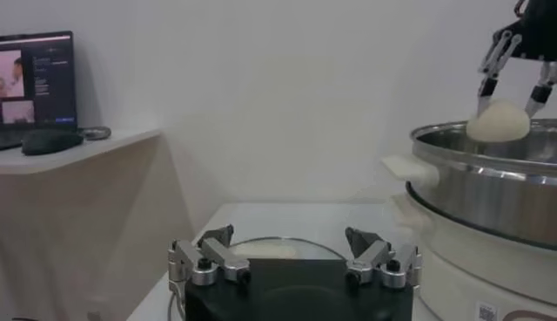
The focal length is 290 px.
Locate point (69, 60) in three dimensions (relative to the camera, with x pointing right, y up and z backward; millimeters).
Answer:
(-539, 268, -732)

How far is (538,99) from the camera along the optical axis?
1.311ft

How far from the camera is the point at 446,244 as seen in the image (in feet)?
1.014

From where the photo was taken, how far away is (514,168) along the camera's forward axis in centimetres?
23.9

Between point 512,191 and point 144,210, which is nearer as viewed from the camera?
point 512,191

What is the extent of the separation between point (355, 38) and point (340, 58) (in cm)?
5.2

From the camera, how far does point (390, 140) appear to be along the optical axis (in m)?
0.666

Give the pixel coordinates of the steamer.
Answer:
(487,184)

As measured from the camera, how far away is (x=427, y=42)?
0.611 meters

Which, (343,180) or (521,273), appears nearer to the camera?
(521,273)

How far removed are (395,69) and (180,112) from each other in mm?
530

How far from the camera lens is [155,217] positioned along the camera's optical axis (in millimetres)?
827

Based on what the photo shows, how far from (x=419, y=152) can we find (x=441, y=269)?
13.6 cm

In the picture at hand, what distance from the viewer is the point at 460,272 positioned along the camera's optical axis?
301 millimetres

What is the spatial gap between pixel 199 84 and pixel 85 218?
1.834 ft

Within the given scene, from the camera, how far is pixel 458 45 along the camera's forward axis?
1.977 ft

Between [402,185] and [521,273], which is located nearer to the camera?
[521,273]

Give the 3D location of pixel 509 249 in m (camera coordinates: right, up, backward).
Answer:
(0.207, -0.075, -0.254)
